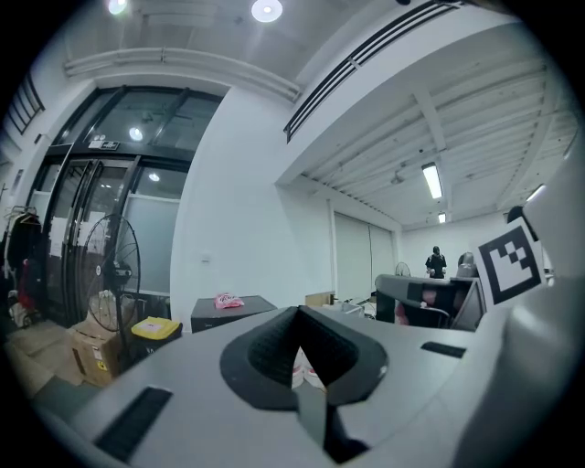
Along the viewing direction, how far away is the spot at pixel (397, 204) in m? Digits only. 3.00
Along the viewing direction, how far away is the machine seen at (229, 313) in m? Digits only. 0.78
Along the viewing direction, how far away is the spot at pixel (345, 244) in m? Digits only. 2.88
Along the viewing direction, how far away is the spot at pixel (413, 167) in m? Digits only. 1.65
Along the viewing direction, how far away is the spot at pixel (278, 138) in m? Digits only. 2.17
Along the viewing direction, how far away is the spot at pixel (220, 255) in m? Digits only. 1.44
